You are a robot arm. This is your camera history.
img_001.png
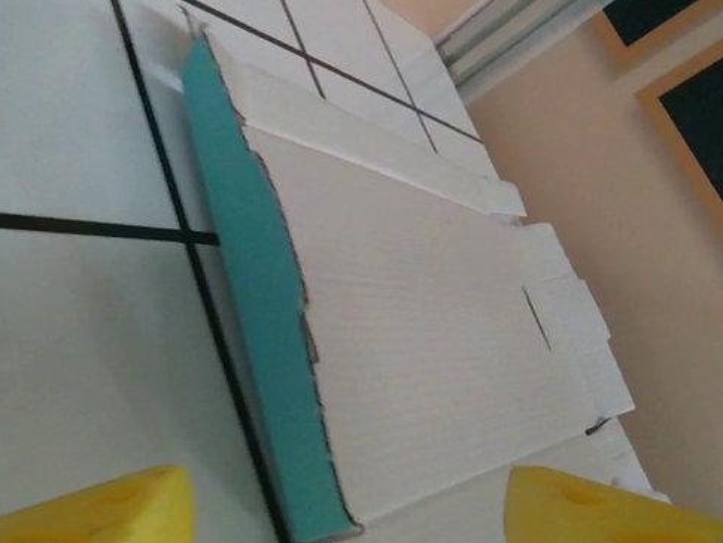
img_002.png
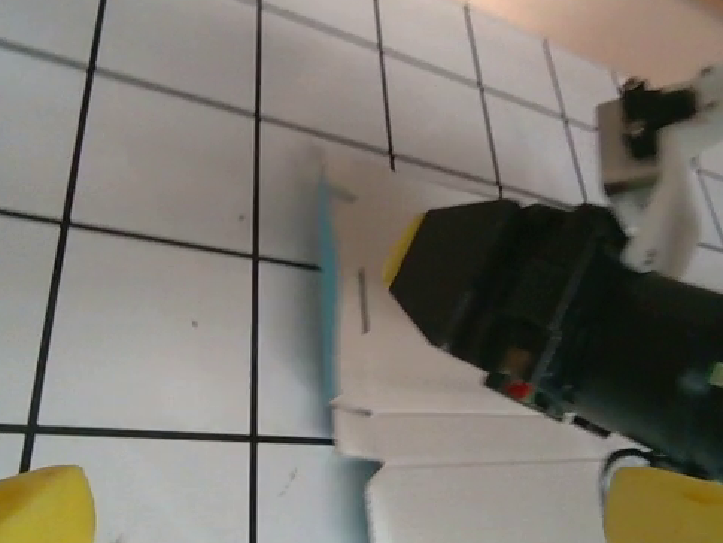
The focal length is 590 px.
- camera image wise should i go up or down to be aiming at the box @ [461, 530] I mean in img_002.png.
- down
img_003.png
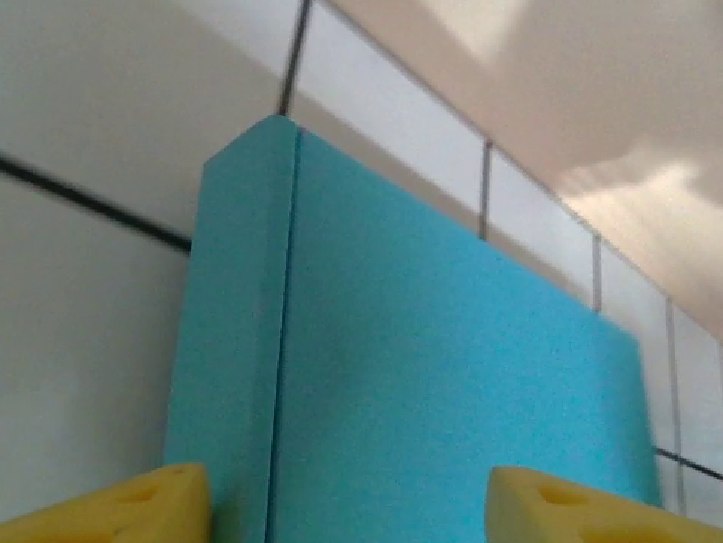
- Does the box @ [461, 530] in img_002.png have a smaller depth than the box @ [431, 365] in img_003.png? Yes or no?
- no
